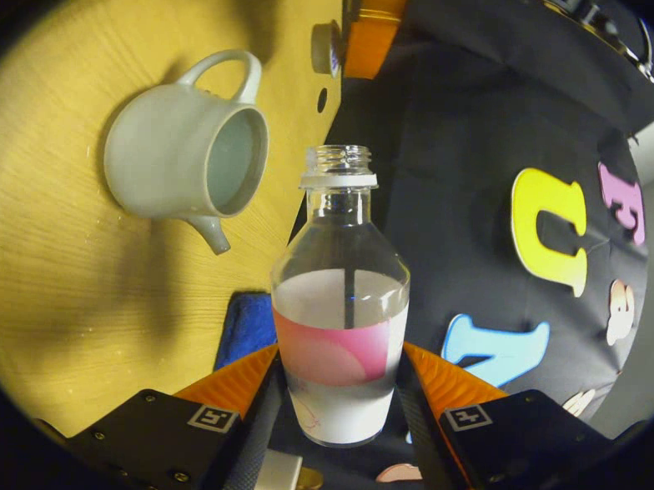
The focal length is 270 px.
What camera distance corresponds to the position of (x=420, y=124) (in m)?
0.516

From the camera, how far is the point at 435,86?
0.470 m

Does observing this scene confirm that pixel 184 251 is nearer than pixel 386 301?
No

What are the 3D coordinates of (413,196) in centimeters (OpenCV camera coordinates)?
(17.6, -11.2, 50.6)

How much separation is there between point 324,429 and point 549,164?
786 millimetres

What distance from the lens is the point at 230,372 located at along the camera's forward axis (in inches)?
4.05

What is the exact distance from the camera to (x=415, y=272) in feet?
1.578

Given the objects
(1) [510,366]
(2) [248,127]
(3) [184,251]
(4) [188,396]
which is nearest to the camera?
(4) [188,396]

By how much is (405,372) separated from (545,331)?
62.1 cm

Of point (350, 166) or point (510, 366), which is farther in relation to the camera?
point (510, 366)

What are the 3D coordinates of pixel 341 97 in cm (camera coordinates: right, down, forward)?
(3.0, -38.6, 52.1)

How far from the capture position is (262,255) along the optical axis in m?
0.403

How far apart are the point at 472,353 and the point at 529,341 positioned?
0.169 m

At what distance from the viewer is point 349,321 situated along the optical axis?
0.087 metres

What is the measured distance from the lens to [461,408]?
6.4cm

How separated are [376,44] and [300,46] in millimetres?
232

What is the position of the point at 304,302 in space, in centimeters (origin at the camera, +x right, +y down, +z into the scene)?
(-0.8, 2.3, 9.0)

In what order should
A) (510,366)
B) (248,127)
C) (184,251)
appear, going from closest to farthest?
(248,127), (184,251), (510,366)

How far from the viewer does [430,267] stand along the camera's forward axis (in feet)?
1.576

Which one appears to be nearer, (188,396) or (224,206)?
(188,396)

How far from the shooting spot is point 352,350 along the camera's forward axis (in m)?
0.089

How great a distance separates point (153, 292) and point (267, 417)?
137 mm
